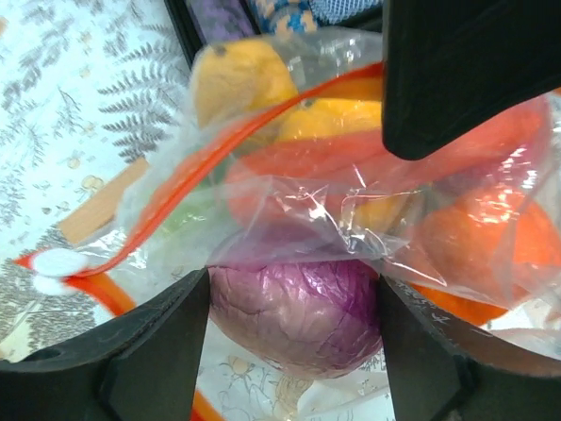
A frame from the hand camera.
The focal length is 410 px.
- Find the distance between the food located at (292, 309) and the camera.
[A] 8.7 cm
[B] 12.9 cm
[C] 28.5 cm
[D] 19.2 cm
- B
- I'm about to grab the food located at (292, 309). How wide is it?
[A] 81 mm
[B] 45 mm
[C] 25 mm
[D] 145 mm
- B
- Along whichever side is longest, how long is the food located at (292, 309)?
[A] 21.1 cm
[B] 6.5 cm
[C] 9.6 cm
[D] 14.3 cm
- B
